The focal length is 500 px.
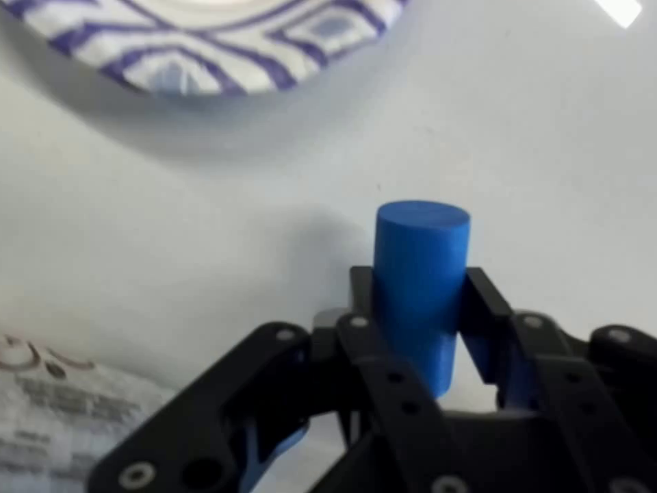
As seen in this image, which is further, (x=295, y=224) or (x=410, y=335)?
(x=295, y=224)

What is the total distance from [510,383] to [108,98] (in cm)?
16.1

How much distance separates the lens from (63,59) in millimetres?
173

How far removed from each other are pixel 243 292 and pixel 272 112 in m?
0.074

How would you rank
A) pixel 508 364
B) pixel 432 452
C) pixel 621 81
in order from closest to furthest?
pixel 432 452, pixel 508 364, pixel 621 81

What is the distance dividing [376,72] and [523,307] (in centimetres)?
12.6

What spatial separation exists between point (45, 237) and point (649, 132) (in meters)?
0.250

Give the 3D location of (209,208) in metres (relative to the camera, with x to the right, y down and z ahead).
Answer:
(-0.047, -0.015, 0.196)

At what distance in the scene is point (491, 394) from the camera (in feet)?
0.804

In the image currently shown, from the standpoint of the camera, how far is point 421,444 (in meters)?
0.077

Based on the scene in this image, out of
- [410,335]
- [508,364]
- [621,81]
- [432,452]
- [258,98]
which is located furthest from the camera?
[621,81]

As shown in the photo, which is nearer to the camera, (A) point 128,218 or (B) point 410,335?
(B) point 410,335

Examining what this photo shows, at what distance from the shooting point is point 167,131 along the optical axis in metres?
0.185

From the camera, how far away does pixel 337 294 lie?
0.708 ft

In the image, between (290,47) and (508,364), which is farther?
(290,47)

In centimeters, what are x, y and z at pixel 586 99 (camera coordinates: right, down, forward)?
(10.6, -6.0, 20.8)

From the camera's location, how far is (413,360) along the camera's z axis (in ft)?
0.520

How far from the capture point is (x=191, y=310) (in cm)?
20.8

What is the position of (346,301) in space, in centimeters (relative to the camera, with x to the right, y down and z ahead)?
(0.8, 2.4, 21.8)

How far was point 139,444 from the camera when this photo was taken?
85mm

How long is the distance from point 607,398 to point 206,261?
15.1 cm

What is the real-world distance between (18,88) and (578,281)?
24.2 centimetres

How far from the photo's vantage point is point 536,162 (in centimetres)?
21.3
